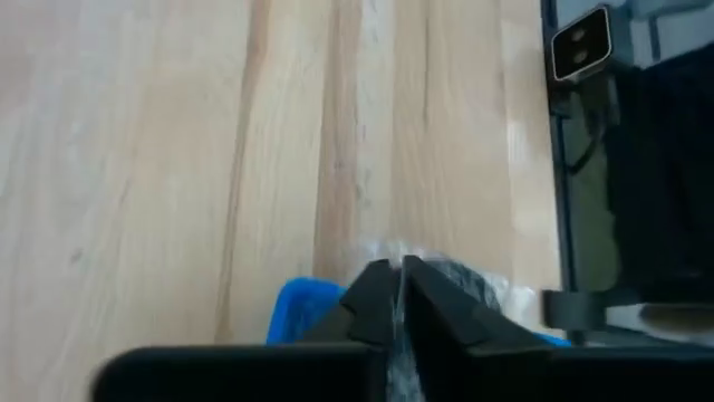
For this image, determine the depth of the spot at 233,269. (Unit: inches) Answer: roughly 7.2 inches
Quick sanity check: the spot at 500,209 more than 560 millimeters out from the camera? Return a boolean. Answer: false
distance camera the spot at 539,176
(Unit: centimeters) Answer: roughly 27.0 centimeters
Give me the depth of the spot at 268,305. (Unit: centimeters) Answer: roughly 18.7 centimeters
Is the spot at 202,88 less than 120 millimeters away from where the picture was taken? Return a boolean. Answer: false
